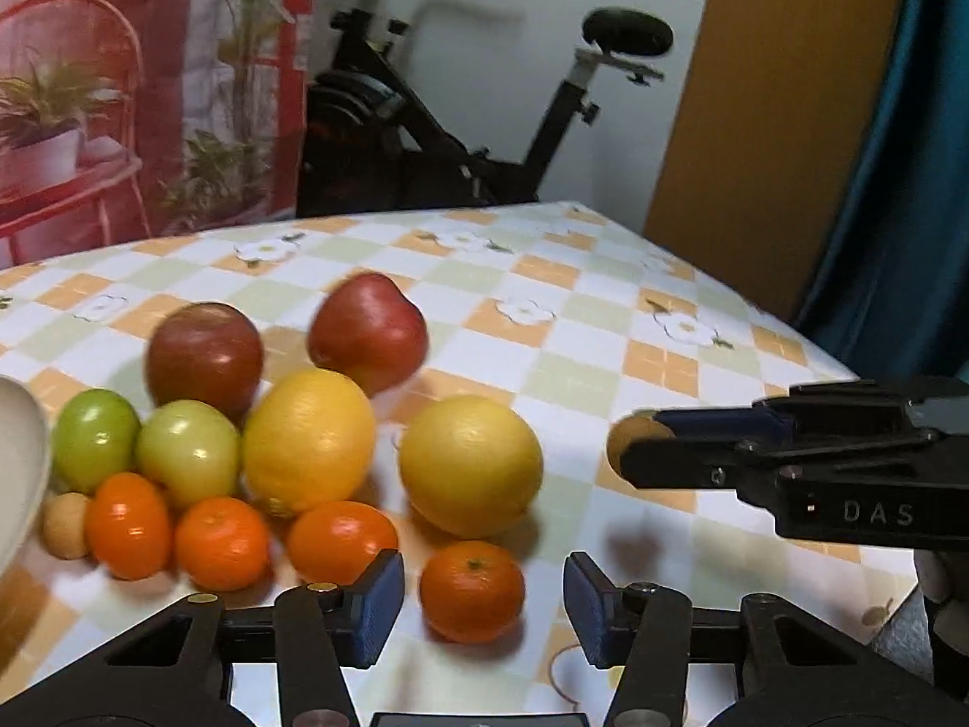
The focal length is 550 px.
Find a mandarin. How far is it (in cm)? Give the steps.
Pixel: (472, 589)
Opposite edges: (418, 593), (524, 593)
Span in the image = 524 - 418 = 106 px
True span: about 3.7 cm
Depth = focal length * true span / span in the image = 550 * 3.7 / 106 = 19.2 cm
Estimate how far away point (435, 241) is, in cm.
48.3
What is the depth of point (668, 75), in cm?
114.6
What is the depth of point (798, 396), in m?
0.200
